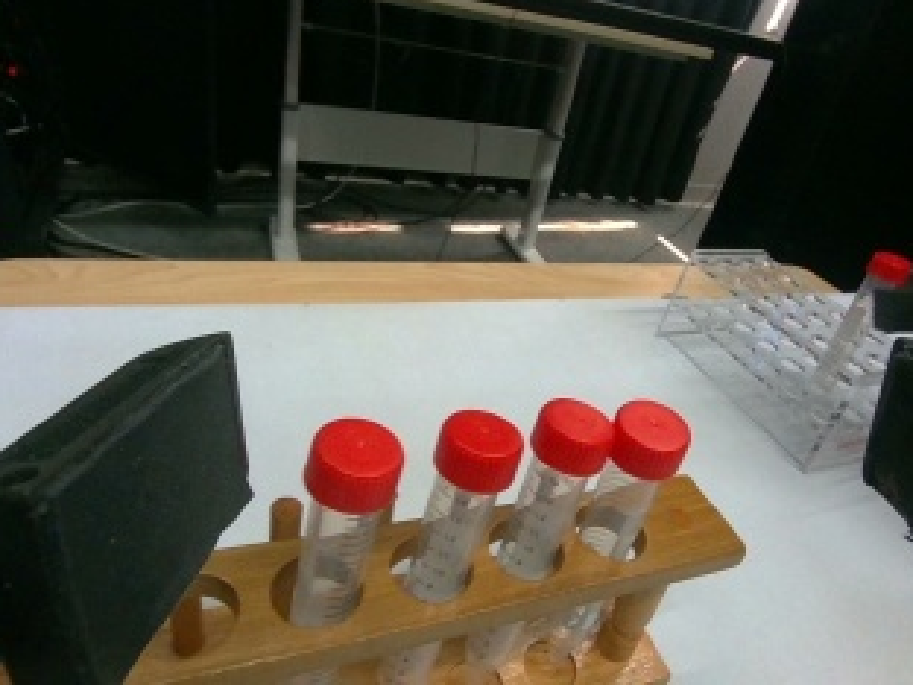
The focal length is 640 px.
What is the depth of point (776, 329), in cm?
39.8
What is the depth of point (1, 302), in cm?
38.9
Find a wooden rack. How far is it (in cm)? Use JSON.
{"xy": [229, 639], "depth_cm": 14.6}
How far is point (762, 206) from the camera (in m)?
1.55
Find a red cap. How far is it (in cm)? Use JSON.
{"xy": [355, 463], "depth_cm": 13.8}
